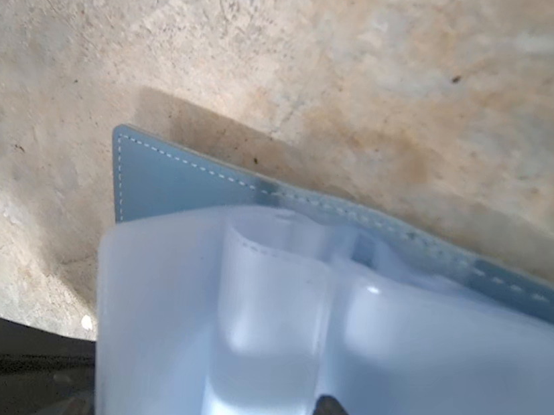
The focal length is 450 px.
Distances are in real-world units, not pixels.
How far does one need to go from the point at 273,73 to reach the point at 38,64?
11.9 cm

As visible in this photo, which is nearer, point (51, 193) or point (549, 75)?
point (549, 75)

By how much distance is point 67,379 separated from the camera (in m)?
0.124

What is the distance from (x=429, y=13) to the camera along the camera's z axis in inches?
3.65

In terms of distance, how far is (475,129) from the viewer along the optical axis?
0.095 meters

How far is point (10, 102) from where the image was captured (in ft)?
0.633

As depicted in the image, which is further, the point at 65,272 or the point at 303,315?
the point at 65,272

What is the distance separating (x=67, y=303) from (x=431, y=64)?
185 millimetres

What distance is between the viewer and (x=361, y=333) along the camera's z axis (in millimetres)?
96

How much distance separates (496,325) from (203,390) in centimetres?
6.2

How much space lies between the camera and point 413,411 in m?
0.099

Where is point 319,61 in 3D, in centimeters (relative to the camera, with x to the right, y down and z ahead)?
(0.9, -3.2, 10.7)

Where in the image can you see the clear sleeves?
(277, 288)

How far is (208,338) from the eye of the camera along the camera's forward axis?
0.342 feet

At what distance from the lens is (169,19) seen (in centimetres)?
12.8

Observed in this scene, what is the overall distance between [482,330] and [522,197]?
0.024 meters

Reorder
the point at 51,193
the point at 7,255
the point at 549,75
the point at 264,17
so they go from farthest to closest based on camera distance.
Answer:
the point at 7,255 → the point at 51,193 → the point at 264,17 → the point at 549,75

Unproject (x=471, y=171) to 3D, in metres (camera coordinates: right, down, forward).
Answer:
(0.037, -0.007, 0.097)
